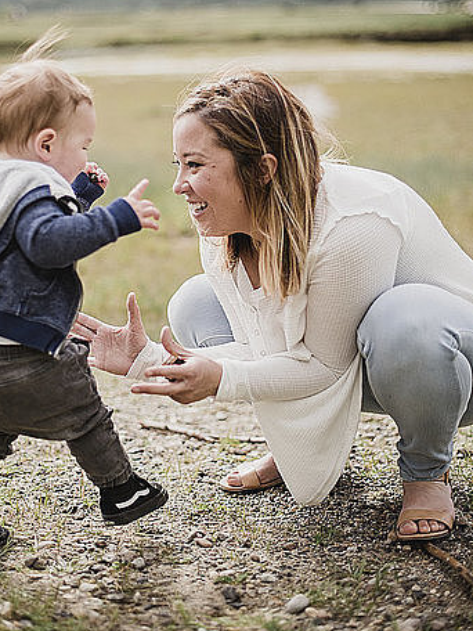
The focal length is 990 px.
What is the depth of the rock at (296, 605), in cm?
152.8
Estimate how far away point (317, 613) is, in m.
1.510
